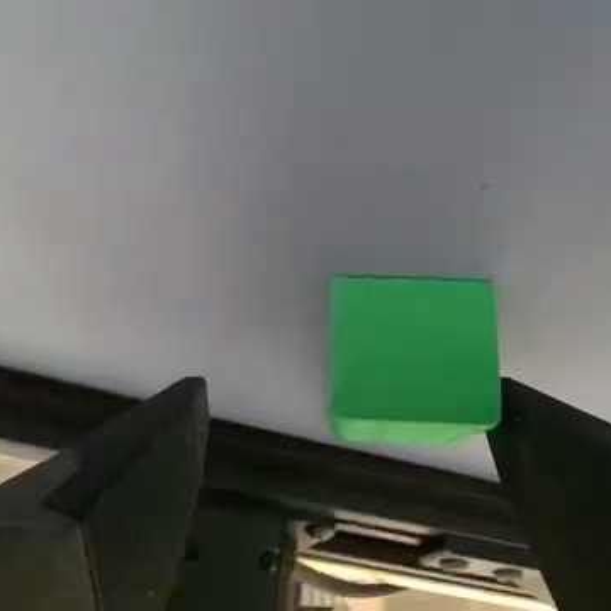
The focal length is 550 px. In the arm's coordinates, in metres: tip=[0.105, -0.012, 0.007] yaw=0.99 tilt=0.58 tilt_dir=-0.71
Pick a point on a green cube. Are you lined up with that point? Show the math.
Green cube: pixel (411, 355)
Where the gripper would land: (348, 406)
Error right in the picture ≈ 0.011 m
Error up in the picture ≈ 0.013 m
Picture right, in the arm's axes = (cos(yaw), sin(yaw)) = (cos(0.99), sin(0.99)) = (0.549, 0.836)
Picture up, in the arm's axes = (-sin(yaw), cos(yaw)) = (-0.836, 0.549)
Move = error right * picture right + error up * picture up = 0.011 * (0.549, 0.836) + 0.013 * (-0.836, 0.549) = (-0.005, 0.016) m
Goal = tip + move = (0.105, -0.012) + (-0.005, 0.016) = (0.100, 0.004) m
Distance to move = sqrt((-0.005)^2 + 0.016^2) = 0.017 m
Lined up (within 0.02 m)? 0.017 < 0.02, so yes
